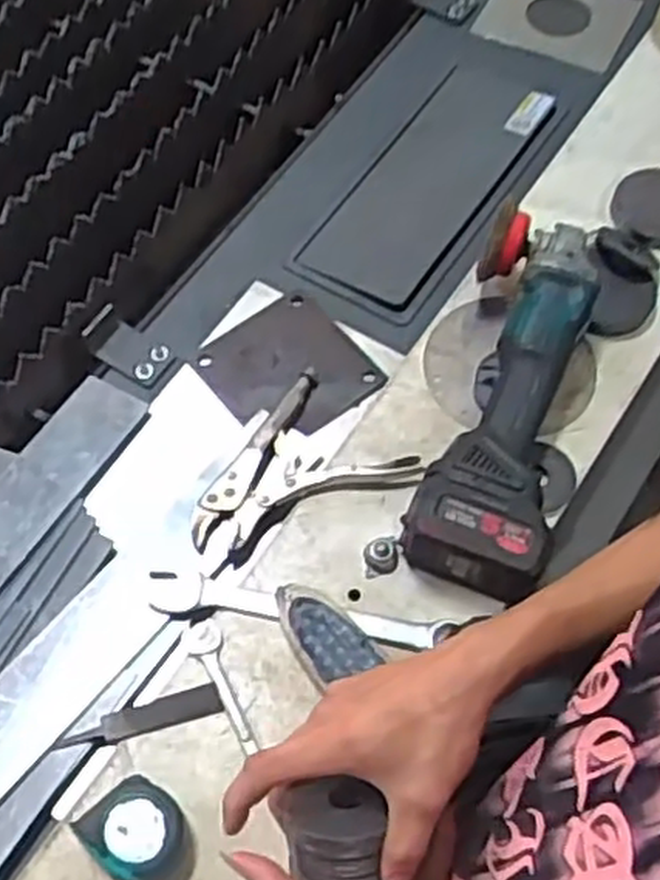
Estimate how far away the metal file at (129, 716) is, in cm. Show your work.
Edge pixels: (55, 746), (219, 697)
Actual span ≈ 14.7 cm
Span in the image = √((219 - 55)² + (746 - 697)²) = 171 px
Focal length ≈ 920 px
Distance from the camera = focal length × actual span / span in the image = 920 × 14.7 / 171 = 79.1 cm
